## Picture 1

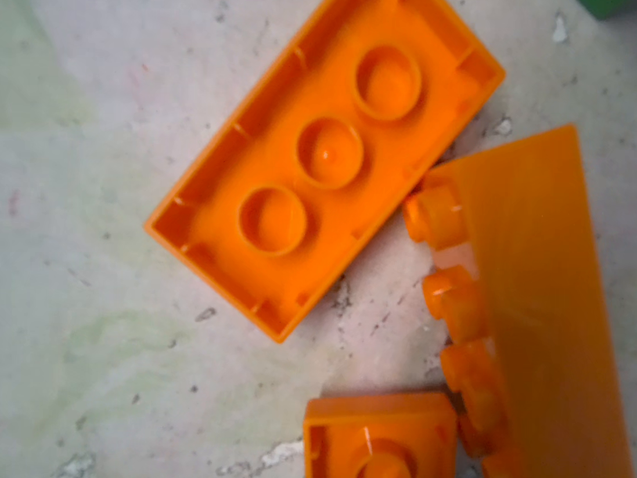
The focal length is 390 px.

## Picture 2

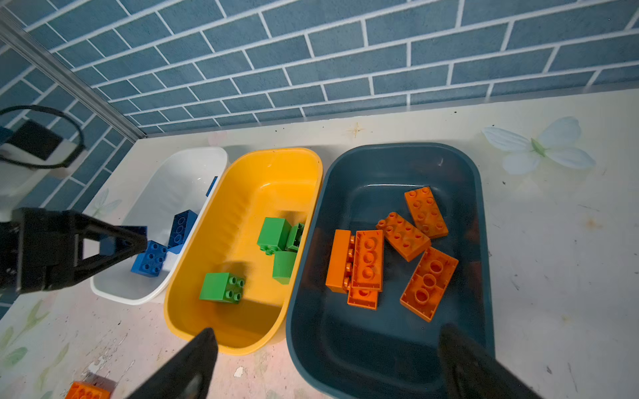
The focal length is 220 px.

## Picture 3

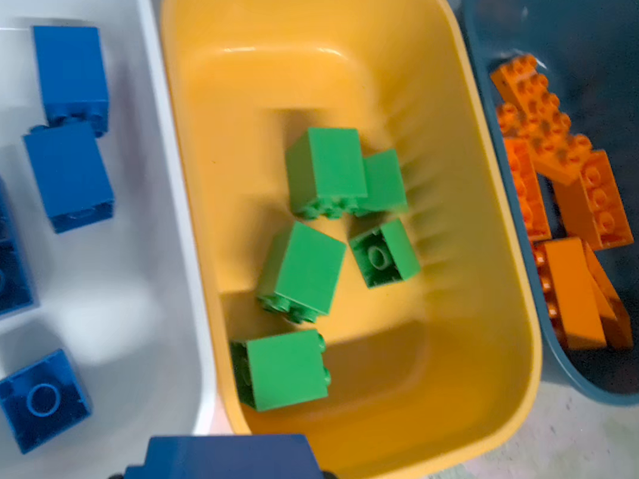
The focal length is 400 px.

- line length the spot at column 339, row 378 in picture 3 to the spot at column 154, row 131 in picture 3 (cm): 16
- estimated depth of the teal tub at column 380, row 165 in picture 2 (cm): 30
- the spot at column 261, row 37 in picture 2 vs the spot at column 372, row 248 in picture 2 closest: spot at column 372, row 248 in picture 2
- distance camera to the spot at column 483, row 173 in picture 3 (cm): 23
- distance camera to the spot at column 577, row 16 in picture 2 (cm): 27
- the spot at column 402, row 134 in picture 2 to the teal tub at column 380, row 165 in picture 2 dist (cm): 10
